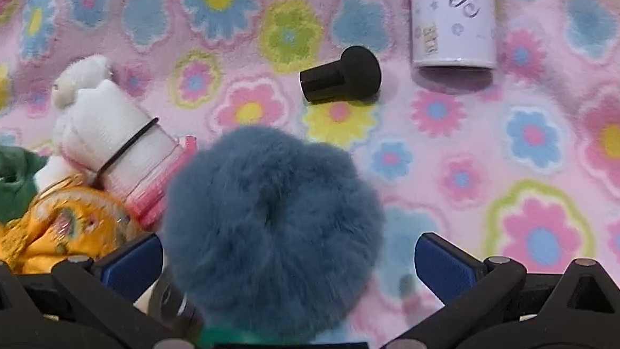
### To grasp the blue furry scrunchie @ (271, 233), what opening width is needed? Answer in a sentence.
A gripper closing on the blue furry scrunchie @ (271, 233) needs an opening of about 9.9 centimetres.

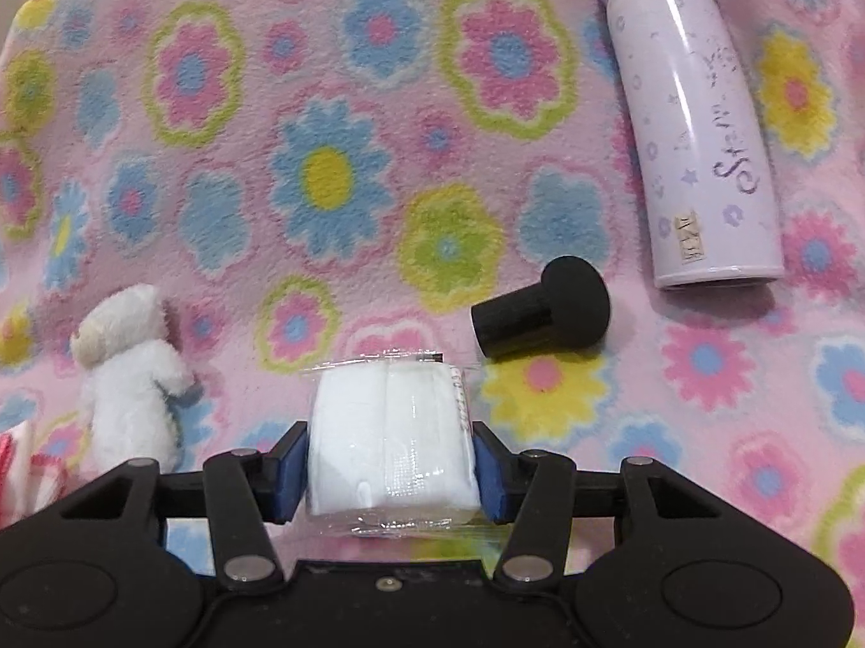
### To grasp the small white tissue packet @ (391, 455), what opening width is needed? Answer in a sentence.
A gripper closing on the small white tissue packet @ (391, 455) needs an opening of about 4.5 centimetres.

